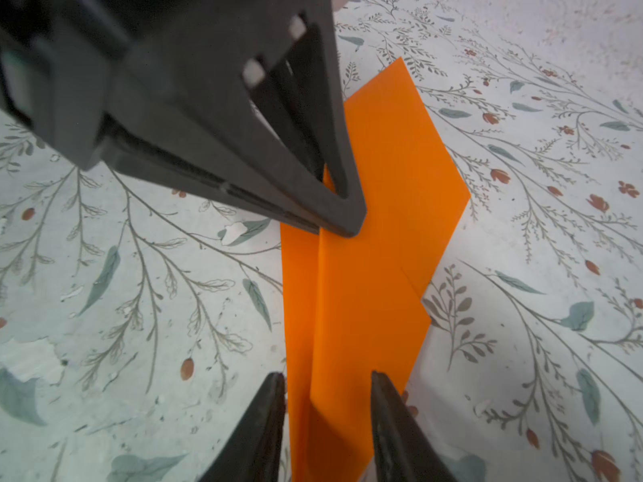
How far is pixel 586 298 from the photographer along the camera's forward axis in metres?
0.155

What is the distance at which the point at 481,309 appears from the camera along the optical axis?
0.146 metres

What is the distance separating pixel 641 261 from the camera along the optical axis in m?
0.172

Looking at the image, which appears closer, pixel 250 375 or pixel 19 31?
pixel 19 31

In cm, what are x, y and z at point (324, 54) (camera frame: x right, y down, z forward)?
(0.1, -5.2, 7.9)

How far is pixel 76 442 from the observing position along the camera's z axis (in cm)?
10.6

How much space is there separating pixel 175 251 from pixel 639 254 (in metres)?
0.294

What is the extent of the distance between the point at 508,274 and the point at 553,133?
0.172 m

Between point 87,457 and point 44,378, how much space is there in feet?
0.121

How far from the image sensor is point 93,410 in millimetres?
111

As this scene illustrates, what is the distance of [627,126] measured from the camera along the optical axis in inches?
10.17

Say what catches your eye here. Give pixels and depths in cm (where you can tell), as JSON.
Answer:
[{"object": "tabletop", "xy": [69, 397], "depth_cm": 11.3}, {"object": "paper plane", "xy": [361, 312]}]

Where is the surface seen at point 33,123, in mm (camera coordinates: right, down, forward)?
(-74, -28, 71)

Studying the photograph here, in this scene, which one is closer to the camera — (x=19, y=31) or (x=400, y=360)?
(x=19, y=31)

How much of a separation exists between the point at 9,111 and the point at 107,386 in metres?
0.099

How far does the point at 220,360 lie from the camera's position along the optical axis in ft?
0.407

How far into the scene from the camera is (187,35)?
4.4 centimetres

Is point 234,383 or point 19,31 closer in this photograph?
point 19,31
